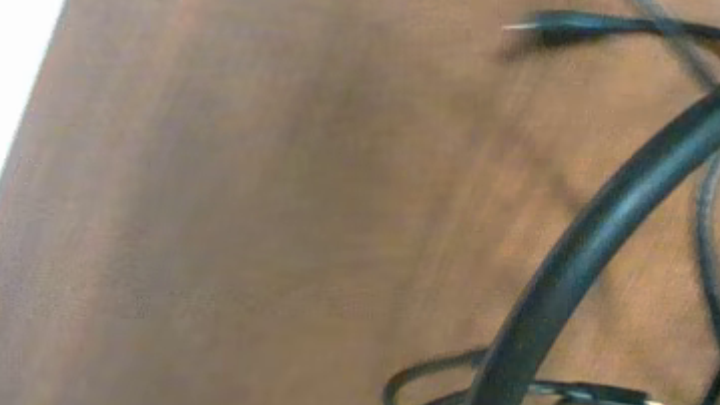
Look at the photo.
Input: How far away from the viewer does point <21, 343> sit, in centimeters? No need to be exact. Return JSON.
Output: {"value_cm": 53}
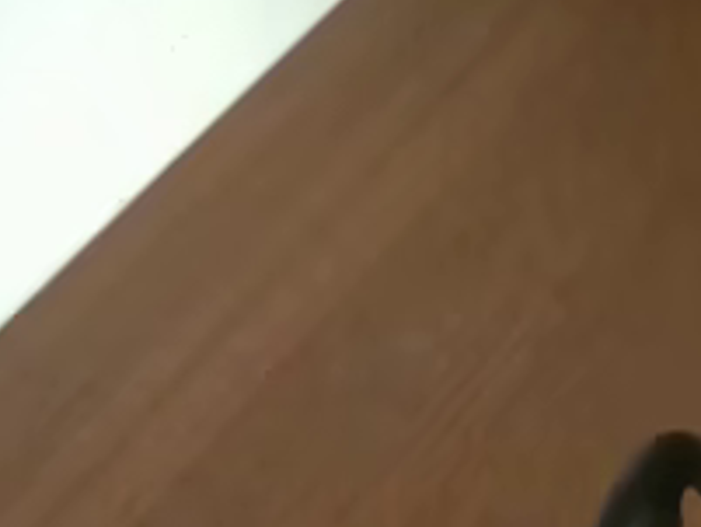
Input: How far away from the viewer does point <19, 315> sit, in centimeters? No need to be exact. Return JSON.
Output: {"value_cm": 63}
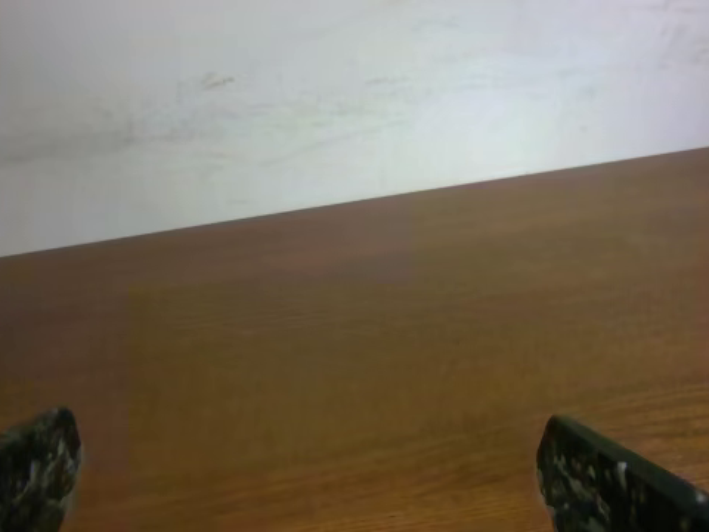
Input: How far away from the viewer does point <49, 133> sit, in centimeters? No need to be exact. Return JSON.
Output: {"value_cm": 53}
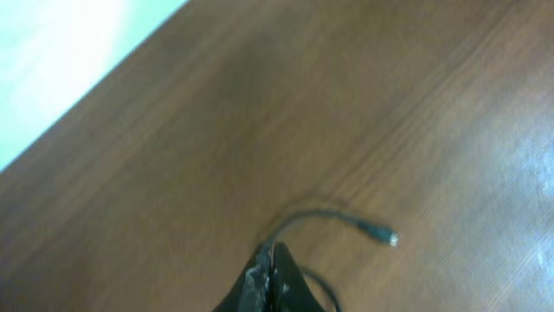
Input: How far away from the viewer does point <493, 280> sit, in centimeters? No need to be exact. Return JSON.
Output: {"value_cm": 29}
